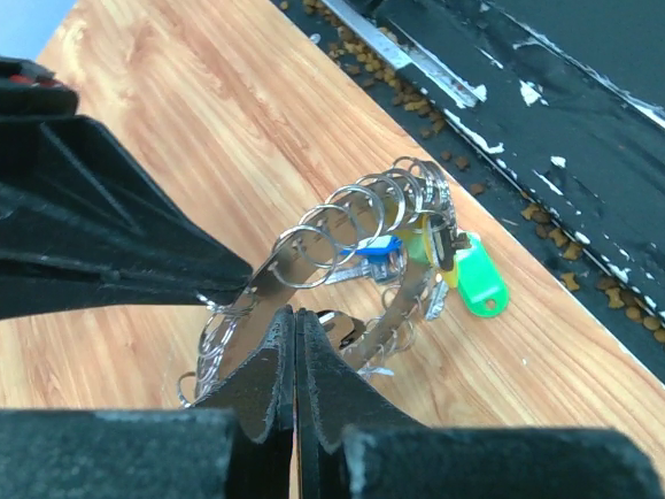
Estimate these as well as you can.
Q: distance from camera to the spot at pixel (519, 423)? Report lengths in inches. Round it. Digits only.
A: 10
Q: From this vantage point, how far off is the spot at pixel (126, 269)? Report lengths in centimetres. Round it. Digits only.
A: 14
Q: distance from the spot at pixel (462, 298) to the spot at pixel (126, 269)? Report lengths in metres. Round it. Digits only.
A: 0.18
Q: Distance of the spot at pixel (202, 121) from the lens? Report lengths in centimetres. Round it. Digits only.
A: 41
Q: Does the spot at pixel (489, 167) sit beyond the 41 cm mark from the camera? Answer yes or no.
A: no
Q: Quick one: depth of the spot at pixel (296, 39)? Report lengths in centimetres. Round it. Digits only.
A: 37
